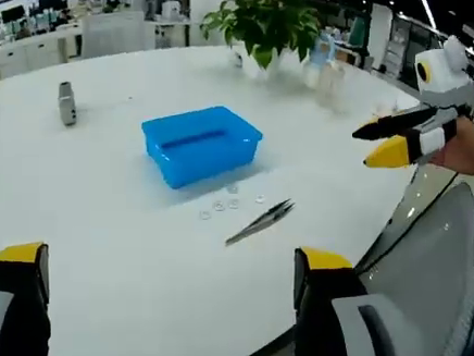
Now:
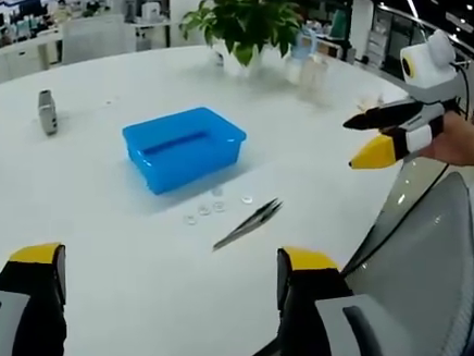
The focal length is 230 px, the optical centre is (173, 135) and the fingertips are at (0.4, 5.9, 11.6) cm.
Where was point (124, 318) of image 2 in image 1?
[135, 308]
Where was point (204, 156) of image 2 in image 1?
[221, 153]
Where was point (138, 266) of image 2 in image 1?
[152, 257]
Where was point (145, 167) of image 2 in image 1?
[163, 161]
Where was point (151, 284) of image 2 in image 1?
[164, 276]
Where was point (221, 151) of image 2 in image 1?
[237, 150]
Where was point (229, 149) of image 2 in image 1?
[246, 148]
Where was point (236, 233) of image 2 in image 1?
[248, 230]
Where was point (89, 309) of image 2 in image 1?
[100, 298]
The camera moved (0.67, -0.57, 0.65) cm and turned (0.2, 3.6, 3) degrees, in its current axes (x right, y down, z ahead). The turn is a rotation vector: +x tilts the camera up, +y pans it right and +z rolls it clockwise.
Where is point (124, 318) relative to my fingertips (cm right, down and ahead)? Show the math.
Match in image 1: (135, 308)
Lens distortion: too large to triangulate
Depth ≈ 17.3 cm
Right of the camera ≈ -4.9 cm
Down from the camera ≈ 18.3 cm
Offset = (right, down, depth) - fingertips = (-4.9, 18.3, 17.3) - (0.4, 5.9, 11.6) = (-5.3, 12.4, 5.7) cm
Between the fingers? no
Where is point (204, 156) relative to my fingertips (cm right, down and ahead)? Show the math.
Match in image 1: (221, 153)
Lens distortion: small
With the camera's turn undone = (221, 153) rotated by (-0.2, -3.6, -3) degrees = (207, 151)
Disparity in y = 151 - 156 = -5 px, too small to triangulate
Depth ≈ 33.1 cm
Right of the camera = (x - centre x) · depth / focal length = (204 - 173) · 33.1 / 230 = 4.5 cm
Down from the camera = (y - centre y) · depth / focal length = (156 - 135) · 33.1 / 230 = 3.0 cm
Offset = (right, down, depth) - fingertips = (4.5, 3.0, 33.1) - (0.4, 5.9, 11.6) = (4.1, -2.9, 21.5) cm
Between the fingers? no
